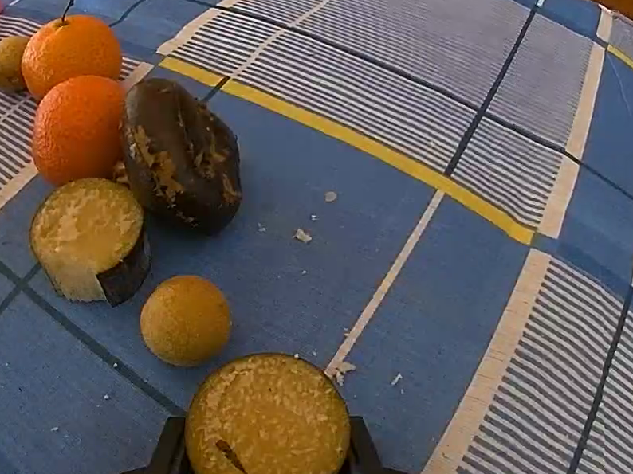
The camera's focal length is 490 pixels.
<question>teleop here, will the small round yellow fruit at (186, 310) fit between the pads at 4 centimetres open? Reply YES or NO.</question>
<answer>YES</answer>
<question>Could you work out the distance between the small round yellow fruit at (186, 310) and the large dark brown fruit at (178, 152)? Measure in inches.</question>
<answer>1.6 inches</answer>
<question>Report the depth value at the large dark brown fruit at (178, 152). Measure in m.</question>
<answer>0.121 metres</answer>
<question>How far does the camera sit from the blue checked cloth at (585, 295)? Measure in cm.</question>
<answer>13.5 centimetres</answer>
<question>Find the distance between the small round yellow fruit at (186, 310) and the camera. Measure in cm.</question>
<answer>12.0 centimetres</answer>
